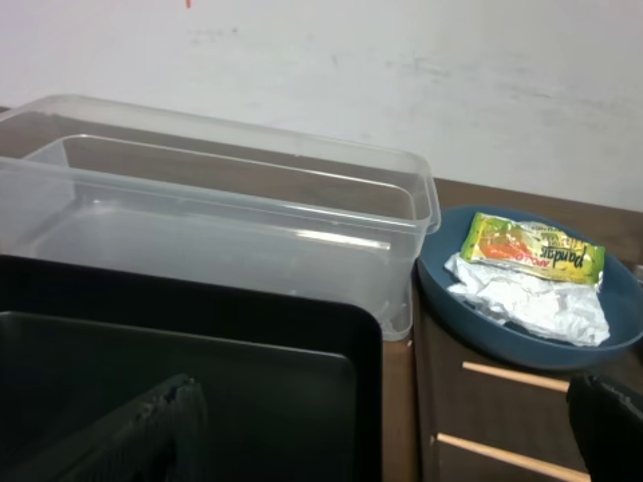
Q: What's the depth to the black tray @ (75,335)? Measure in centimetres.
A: 29 cm
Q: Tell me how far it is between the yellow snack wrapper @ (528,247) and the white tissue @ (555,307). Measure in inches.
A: 3 in
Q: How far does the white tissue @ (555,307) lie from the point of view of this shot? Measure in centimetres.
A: 37 cm
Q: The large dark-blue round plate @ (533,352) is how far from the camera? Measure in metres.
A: 0.31 m
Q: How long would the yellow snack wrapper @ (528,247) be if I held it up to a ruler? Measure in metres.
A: 0.13 m
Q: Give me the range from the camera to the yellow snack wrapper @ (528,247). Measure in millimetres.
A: 439 mm
